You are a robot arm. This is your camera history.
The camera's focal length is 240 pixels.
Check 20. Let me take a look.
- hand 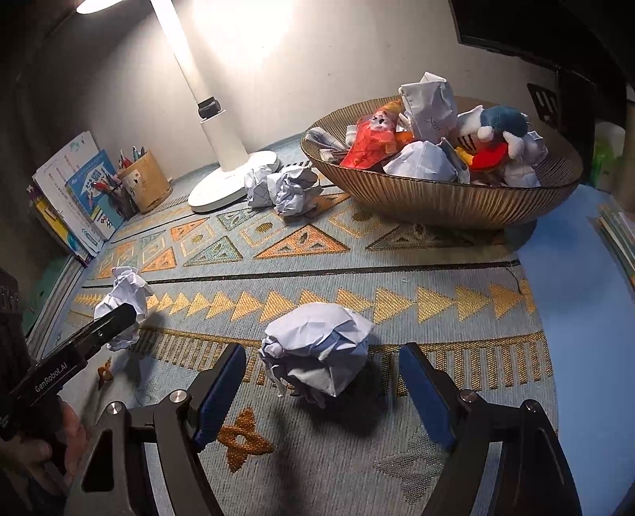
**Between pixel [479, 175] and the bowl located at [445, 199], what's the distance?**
Around 7.6 cm

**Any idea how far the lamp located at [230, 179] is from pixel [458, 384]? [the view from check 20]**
Around 37.0 cm

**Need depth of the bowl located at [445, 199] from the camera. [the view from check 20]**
Around 10.9 cm

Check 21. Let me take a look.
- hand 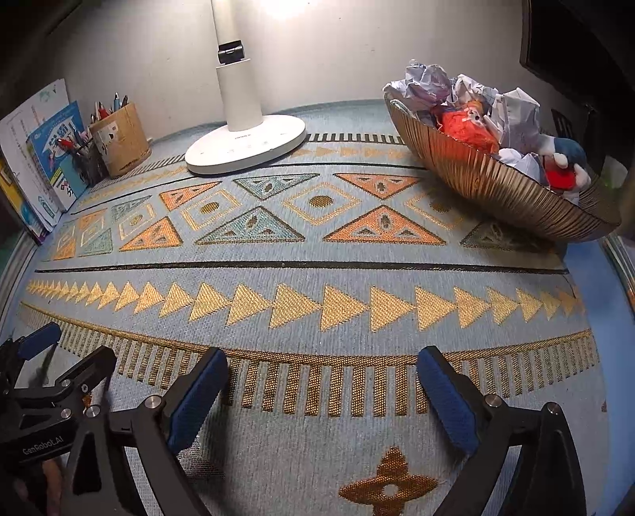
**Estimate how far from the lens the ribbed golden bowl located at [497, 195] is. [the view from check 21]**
Around 11.7 cm

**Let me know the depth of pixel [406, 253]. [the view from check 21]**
Around 15.5 cm

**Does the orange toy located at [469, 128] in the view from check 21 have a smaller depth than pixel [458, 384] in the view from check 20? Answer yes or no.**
No

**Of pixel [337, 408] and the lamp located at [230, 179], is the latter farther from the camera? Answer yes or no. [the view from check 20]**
Yes

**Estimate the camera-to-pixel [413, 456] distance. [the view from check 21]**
Around 8.6 cm

